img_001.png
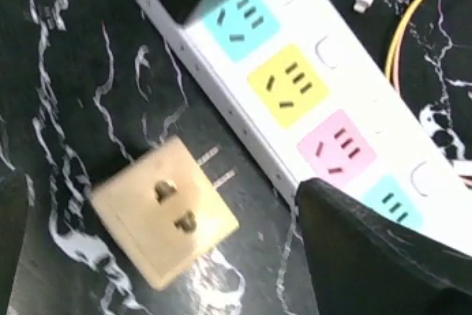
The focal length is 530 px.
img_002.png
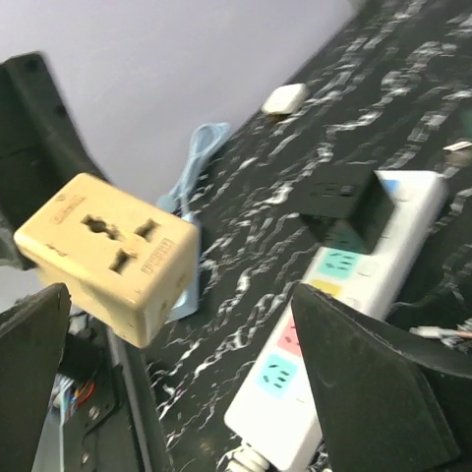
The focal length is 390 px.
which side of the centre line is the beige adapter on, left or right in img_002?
left
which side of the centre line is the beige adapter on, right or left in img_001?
left
